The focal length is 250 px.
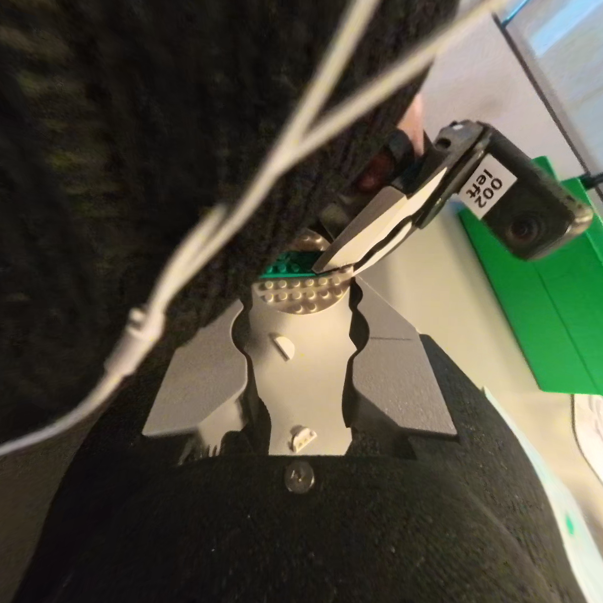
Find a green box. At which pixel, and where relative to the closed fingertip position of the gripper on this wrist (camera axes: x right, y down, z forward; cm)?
(535,303), offset (28.9, 1.6, 15.9)

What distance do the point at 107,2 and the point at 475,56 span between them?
9.913 feet

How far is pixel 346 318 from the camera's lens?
0.192m

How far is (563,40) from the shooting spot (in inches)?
66.49

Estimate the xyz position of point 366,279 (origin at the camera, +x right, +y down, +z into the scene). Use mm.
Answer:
(56, -19, 218)

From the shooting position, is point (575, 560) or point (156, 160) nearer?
point (156, 160)

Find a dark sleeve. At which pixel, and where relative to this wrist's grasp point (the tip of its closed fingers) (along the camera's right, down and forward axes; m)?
[163,130], offset (-0.015, -0.006, -0.125)

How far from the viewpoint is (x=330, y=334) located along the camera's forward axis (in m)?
0.179

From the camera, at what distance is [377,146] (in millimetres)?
79

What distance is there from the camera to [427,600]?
37 millimetres

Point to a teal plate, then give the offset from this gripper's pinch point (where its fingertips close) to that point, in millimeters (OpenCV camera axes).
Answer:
(289, 266), offset (-7, -7, -4)

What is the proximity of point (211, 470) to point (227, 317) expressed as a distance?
2.29 inches

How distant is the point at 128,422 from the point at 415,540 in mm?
67

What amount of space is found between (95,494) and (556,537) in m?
0.088

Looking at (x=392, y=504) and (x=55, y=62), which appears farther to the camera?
(x=392, y=504)

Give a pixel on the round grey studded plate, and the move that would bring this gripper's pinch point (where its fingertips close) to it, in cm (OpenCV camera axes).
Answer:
[301, 295], offset (0.1, 1.0, -0.9)

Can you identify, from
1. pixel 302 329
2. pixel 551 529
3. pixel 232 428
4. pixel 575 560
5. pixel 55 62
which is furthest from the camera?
pixel 575 560

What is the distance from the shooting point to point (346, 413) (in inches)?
3.20

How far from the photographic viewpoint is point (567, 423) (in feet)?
1.116

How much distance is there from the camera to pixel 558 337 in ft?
0.986

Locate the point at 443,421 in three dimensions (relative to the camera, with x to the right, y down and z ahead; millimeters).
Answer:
(36, 30, 64)
